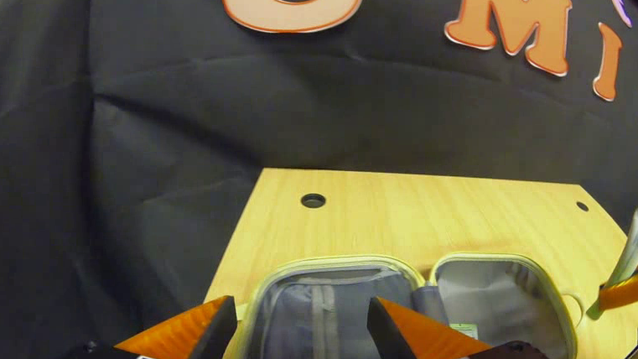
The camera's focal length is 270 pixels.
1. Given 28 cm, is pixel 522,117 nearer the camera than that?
no
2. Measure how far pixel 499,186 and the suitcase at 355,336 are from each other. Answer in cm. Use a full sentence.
Going straight from pixel 499,186 to the suitcase at 355,336 covers 62.9 cm.
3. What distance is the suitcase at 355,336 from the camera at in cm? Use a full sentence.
Seen from the camera, the suitcase at 355,336 lies at a depth of 26.4 cm.
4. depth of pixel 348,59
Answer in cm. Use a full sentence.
The range from the camera to pixel 348,59 is 48.1 cm.
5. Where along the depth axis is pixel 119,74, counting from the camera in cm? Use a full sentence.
The camera sees pixel 119,74 at a depth of 46.9 cm.
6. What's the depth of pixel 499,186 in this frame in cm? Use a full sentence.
From the lens, pixel 499,186 is about 63.9 cm away.
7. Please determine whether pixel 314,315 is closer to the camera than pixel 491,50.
yes
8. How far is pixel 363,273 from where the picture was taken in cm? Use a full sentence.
From the lens, pixel 363,273 is about 34.7 cm away.
